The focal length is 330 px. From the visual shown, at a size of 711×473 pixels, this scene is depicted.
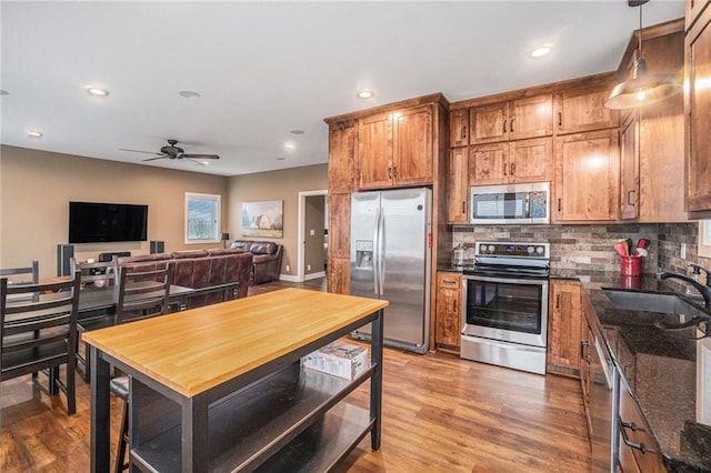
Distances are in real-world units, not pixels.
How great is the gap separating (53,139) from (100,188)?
167cm

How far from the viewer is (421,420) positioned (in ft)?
7.43

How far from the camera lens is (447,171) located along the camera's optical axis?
3.62m

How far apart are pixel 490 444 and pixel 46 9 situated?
154 inches

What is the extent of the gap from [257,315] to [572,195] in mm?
2970

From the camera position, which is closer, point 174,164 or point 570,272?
point 570,272

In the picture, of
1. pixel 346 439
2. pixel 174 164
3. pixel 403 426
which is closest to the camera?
pixel 346 439

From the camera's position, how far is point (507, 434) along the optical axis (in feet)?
6.94

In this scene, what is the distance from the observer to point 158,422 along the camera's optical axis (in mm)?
1359

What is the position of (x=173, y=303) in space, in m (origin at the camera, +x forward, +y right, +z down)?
(3.13, -1.73, 0.64)

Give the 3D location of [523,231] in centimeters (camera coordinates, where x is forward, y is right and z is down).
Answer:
(352, 180, -5)

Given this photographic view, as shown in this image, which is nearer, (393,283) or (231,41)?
(231,41)

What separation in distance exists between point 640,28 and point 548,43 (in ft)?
1.74

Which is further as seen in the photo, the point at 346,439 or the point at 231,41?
the point at 231,41

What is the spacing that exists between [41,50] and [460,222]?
12.9ft

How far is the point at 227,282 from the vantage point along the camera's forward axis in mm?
5020

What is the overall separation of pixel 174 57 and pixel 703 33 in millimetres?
3232

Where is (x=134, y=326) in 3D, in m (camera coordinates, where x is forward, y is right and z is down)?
(1.41, -0.94, 0.39)

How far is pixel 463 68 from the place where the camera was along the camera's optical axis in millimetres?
2795

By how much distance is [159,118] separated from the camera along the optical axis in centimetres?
422

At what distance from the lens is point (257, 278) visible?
732 cm

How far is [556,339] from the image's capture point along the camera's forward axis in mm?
2943

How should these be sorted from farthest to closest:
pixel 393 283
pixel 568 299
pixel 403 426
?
pixel 393 283
pixel 568 299
pixel 403 426
